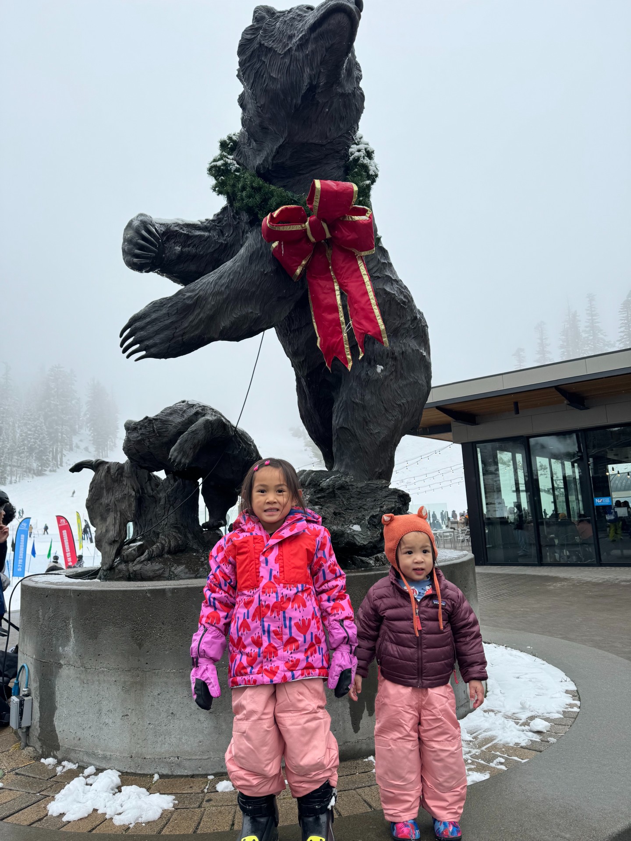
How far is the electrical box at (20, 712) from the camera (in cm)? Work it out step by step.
Edge pixels: (18, 695), (18, 729)
Real span ~ 15.5 cm
Apparent span = 729 - 695 = 34 px
Focal length ~ 580 px
Depth = focal length * real span / apparent span = 580 * 15.5 / 34 = 264.4 cm
